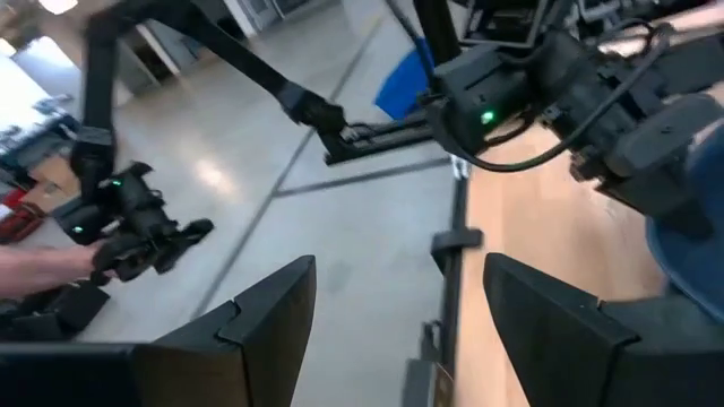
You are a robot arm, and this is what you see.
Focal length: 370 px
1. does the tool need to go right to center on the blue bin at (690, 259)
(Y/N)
Y
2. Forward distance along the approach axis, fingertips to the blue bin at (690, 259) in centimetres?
For the fingertips to be even with the blue bin at (690, 259), the arm must advance 15.3 centimeters.
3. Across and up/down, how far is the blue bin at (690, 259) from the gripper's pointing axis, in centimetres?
The sideways and vertical offset from the gripper's axis to the blue bin at (690, 259) is 24.2 centimeters to the right and 8.1 centimeters down.
